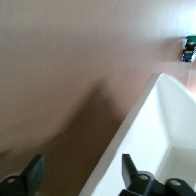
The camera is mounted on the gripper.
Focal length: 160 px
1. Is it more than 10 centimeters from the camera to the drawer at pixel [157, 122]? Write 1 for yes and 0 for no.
1
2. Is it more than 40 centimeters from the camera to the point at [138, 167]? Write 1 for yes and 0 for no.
0
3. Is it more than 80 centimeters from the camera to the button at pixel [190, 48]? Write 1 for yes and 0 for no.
0
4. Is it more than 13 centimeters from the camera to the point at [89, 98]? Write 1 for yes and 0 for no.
1
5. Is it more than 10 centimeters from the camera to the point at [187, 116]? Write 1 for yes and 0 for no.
1
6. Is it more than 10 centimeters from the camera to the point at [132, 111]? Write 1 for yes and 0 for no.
1
